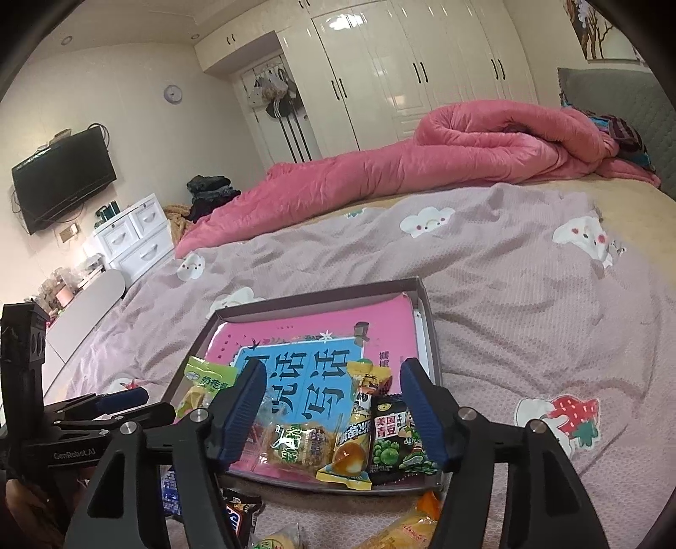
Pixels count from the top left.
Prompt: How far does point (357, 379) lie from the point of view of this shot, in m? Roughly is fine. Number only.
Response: 0.21

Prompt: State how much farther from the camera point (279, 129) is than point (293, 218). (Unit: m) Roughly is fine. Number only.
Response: 2.12

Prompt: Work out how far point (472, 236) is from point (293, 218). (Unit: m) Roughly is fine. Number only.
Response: 0.49

